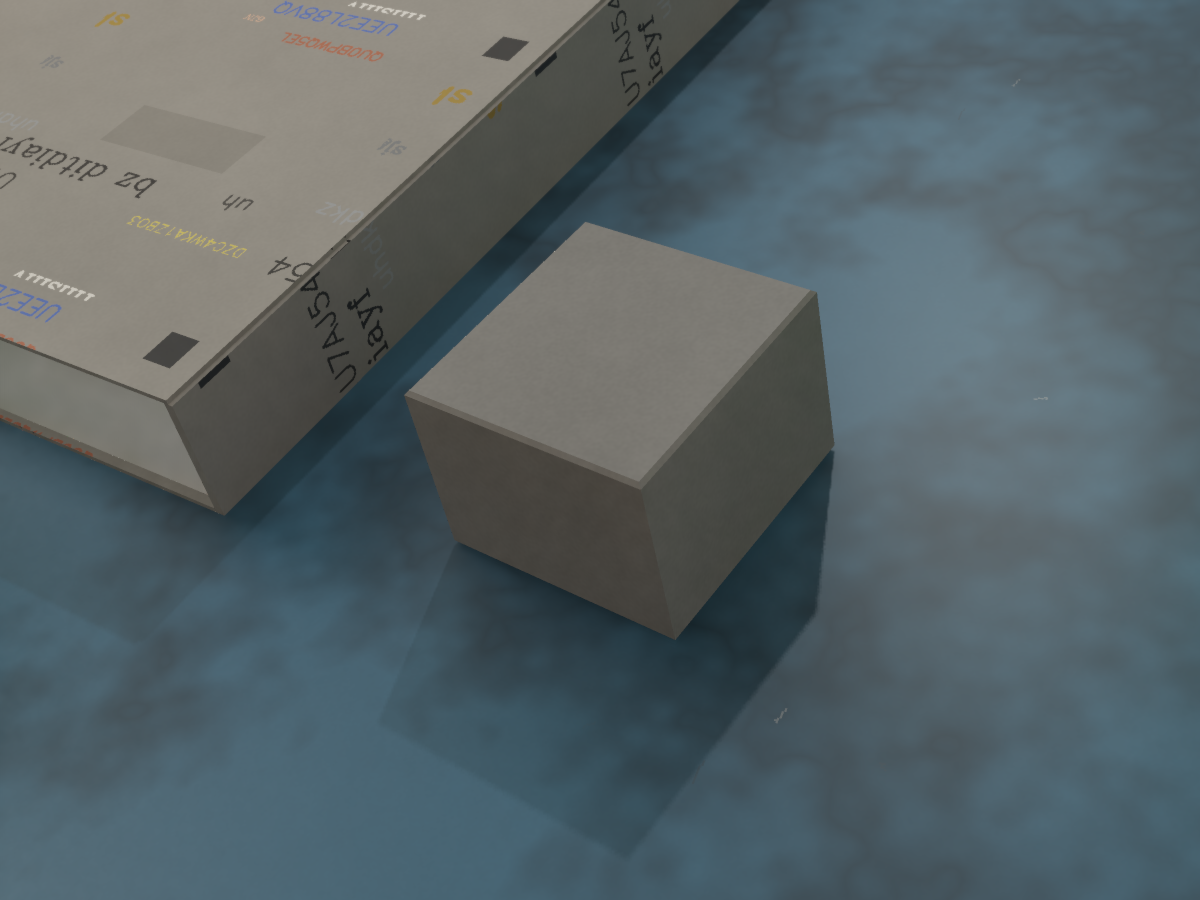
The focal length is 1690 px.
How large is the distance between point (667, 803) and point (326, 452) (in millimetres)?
102

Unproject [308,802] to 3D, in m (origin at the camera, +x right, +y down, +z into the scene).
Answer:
(-0.043, 0.052, 0.251)

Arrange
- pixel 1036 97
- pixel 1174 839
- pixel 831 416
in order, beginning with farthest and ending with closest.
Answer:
pixel 1036 97 > pixel 831 416 > pixel 1174 839

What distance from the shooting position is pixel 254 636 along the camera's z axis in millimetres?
277

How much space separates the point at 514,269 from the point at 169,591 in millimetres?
95

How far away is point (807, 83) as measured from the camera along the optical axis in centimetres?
36.5

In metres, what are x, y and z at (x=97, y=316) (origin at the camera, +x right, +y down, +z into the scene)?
(-0.090, -0.024, 0.302)

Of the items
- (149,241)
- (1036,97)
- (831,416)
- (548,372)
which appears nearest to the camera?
(548,372)

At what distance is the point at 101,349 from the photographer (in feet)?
0.967

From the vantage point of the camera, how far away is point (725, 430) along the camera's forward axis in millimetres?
252

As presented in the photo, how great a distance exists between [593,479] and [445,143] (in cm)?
10.5

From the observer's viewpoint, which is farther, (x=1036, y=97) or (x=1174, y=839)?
(x=1036, y=97)

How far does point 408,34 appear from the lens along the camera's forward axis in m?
0.355

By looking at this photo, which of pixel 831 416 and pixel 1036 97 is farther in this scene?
pixel 1036 97

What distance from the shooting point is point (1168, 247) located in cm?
30.6

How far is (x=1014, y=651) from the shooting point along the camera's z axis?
248 mm

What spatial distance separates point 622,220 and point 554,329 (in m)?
0.082

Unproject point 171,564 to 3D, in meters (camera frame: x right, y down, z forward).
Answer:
(-0.074, 0.020, 0.293)

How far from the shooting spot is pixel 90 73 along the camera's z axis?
36.8cm

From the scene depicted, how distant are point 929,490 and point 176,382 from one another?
0.126 meters

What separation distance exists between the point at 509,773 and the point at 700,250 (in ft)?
0.404

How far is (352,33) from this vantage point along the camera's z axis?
0.360m
